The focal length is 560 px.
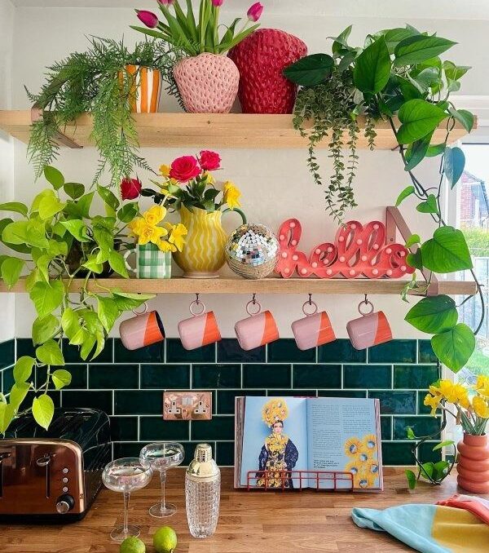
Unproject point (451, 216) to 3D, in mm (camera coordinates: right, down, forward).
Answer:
(668, -194, 1801)

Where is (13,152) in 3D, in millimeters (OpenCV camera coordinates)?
(-712, -381, 1716)

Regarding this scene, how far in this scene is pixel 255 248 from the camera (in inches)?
56.8

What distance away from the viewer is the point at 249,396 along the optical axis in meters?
1.69

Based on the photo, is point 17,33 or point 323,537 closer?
point 323,537

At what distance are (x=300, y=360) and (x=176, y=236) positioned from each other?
0.60m

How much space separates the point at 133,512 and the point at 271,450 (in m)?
0.42

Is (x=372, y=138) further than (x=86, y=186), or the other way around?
(x=86, y=186)

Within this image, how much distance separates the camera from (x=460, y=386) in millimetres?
1597

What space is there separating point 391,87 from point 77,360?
1.21 m

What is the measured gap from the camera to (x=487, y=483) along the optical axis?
1578 mm

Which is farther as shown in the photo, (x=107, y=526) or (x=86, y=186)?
(x=86, y=186)

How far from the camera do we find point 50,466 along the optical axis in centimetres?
137

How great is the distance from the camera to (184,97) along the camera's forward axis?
143cm

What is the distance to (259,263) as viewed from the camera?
4.73 ft

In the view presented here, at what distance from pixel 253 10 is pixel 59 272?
847mm

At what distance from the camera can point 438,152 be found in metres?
1.42

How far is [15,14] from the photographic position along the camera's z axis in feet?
5.58

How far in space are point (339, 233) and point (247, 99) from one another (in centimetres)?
45

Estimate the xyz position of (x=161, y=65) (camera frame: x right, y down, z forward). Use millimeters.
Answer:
(-219, -558, 1475)

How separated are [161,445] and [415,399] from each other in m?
0.81
